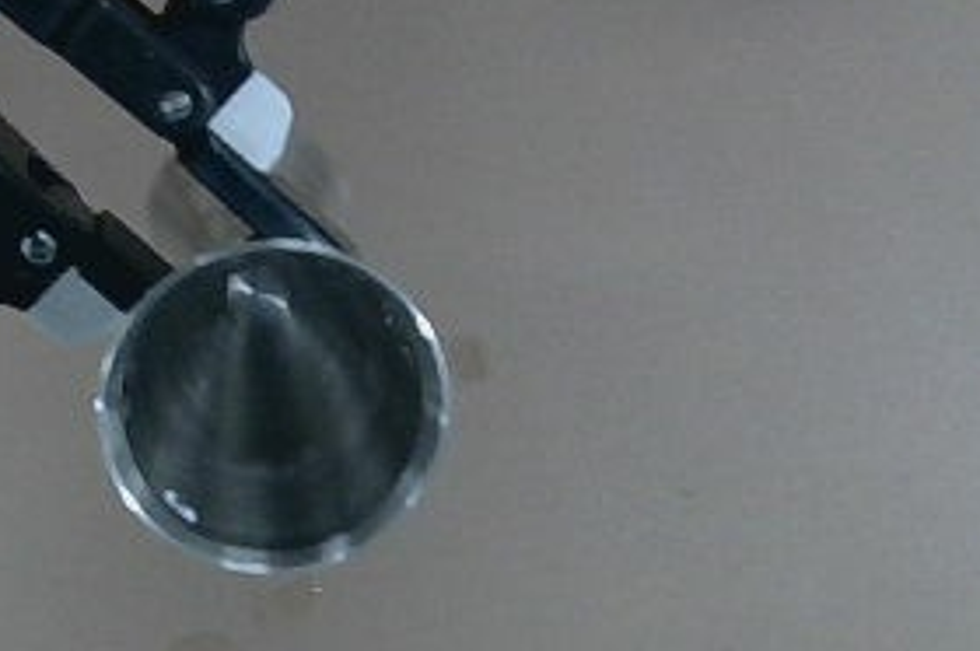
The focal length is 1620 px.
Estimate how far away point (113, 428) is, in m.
0.21
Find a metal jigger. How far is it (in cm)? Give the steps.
Location: (274, 386)
Opposite edges: (131, 321), (416, 492)
Span in pixels = sqrt((416 - 131)^2 + (492 - 321)^2) = 332 px
Physical span: about 4.6 cm
Depth = focal length * physical span / span in pixels = 1620 * 4.6 / 332 = 22.4 cm
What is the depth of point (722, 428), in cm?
47.8
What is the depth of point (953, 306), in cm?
47.5
